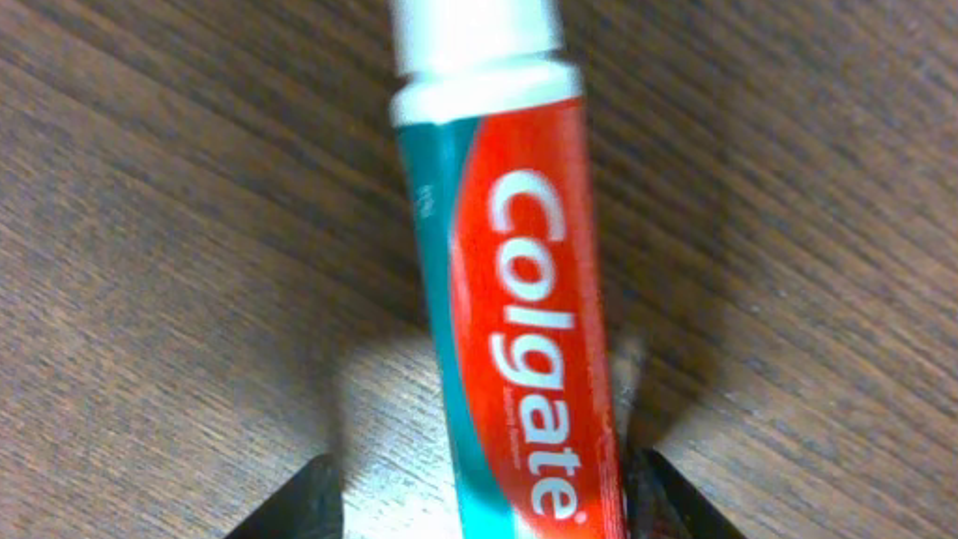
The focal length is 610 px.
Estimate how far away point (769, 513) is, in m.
0.10
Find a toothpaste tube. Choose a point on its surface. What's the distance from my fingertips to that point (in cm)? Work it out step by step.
Where the fingertips would meet: pixel (466, 488), depth ≈ 9.5 cm
Toothpaste tube: pixel (487, 101), depth ≈ 6.8 cm
Ahead = object depth − fingertip depth = 6.8 − 9.5 = -2.7 cm
Right of the fingertips ≈ 0.2 cm
Down from the fingertips ≈ -5.3 cm
Straight-line distance = √(ahead² + right² + down²) = √((-2.7)² + 0.2² + (-5.3)²) = 6.0 cm
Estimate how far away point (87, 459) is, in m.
0.10
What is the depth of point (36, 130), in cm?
8.7
